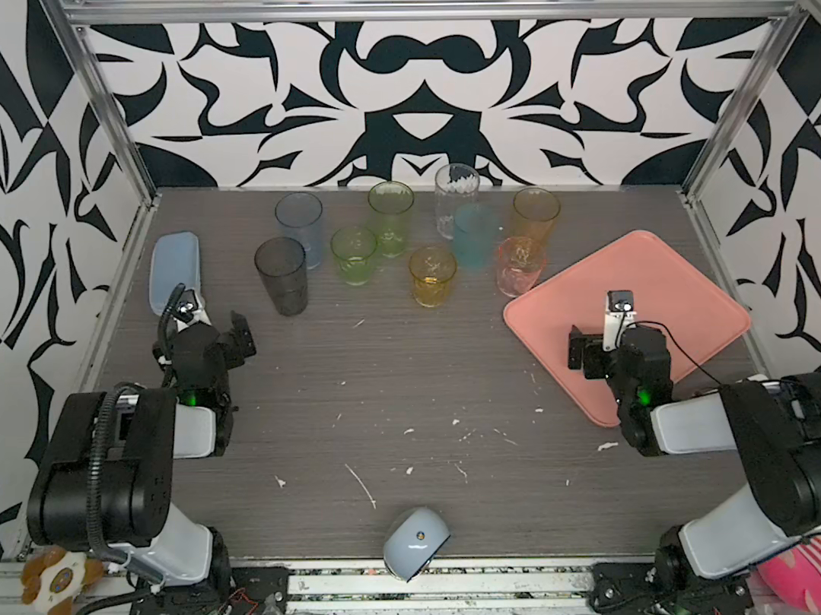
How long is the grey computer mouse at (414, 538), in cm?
9.5
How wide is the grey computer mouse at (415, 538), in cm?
6.6
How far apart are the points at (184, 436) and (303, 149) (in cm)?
72.4
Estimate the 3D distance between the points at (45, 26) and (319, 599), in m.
0.974
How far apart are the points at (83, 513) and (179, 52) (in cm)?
83.7
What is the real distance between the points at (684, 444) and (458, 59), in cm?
73.2
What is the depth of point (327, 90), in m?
1.106
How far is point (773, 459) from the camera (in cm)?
47.7
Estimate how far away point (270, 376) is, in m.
0.963
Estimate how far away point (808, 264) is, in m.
0.942
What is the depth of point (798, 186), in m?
0.981
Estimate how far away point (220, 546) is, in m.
0.686
